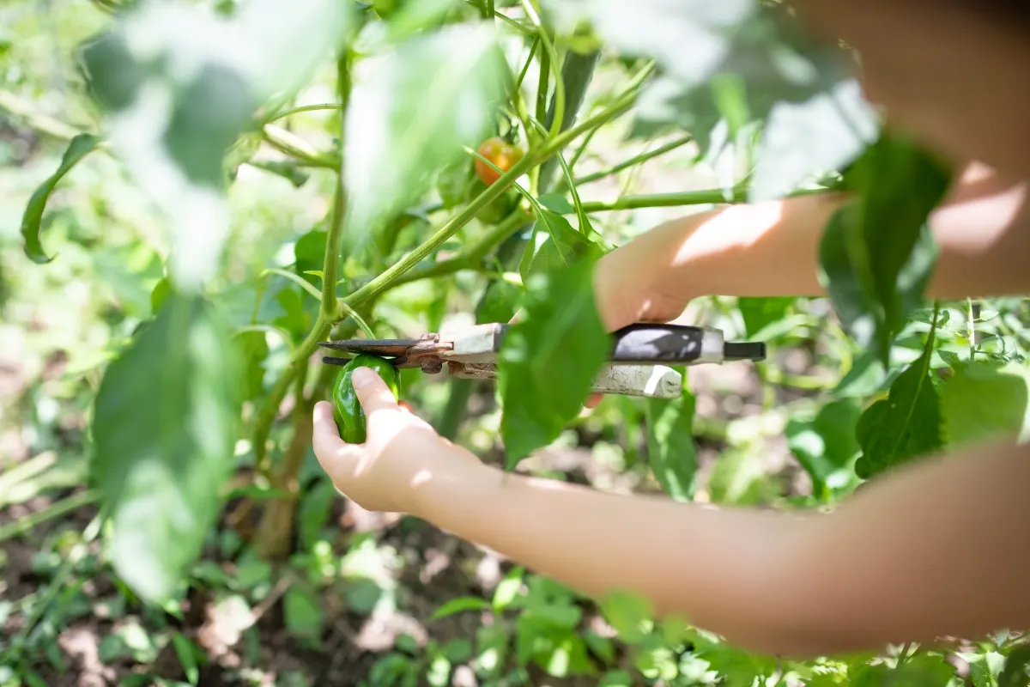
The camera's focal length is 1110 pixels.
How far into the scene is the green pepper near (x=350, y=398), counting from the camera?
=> 520 mm
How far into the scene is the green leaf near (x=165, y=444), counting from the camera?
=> 353 mm
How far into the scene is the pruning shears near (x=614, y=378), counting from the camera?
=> 516 mm
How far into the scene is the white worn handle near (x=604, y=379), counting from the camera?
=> 515 mm
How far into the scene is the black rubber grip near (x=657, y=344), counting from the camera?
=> 455 mm
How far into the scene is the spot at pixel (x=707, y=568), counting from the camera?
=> 384 mm
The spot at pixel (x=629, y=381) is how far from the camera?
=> 517 mm
